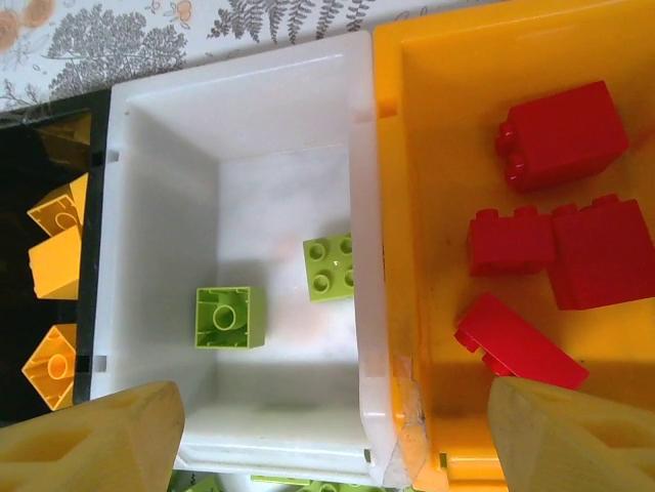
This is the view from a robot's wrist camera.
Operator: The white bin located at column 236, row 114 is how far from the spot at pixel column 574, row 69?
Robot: 0.146 m.
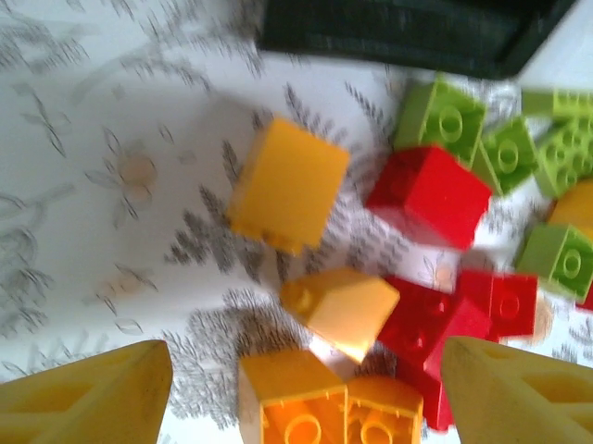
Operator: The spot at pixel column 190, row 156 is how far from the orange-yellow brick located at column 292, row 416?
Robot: 0.104 m.
